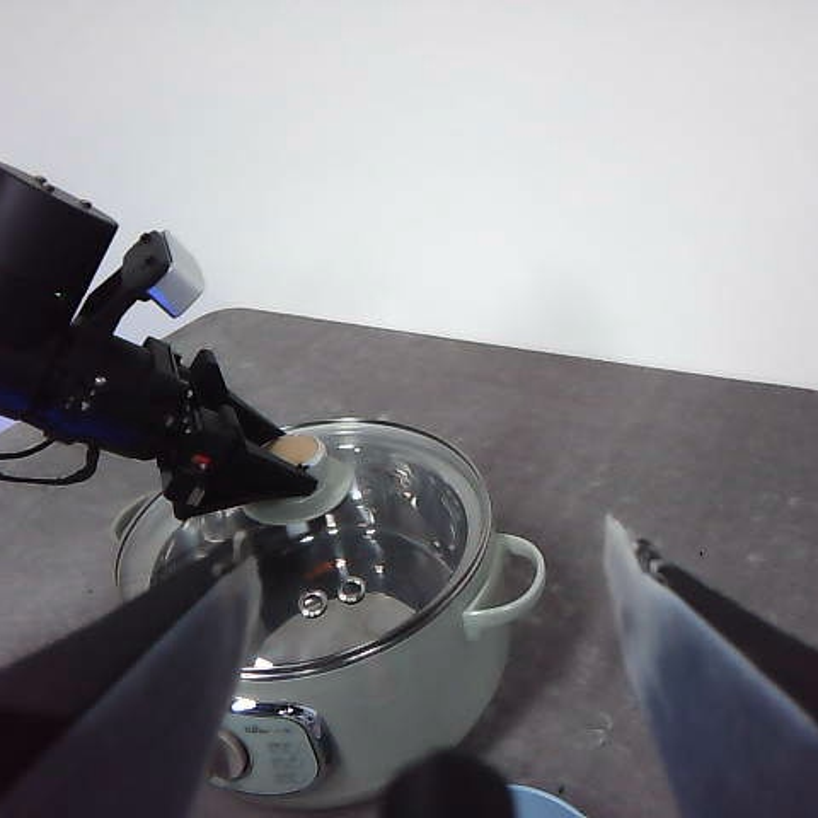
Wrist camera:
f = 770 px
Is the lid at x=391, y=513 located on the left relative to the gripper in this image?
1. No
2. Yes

2

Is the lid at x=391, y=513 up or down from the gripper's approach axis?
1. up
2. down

2

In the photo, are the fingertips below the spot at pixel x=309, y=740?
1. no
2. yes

1

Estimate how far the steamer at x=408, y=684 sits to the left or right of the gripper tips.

15 millimetres to the left

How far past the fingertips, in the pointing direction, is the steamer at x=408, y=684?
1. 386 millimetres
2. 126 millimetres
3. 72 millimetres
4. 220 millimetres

4

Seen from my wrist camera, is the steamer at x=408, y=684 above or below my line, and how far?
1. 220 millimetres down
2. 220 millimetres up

1

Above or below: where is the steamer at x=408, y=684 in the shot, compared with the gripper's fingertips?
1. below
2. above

1

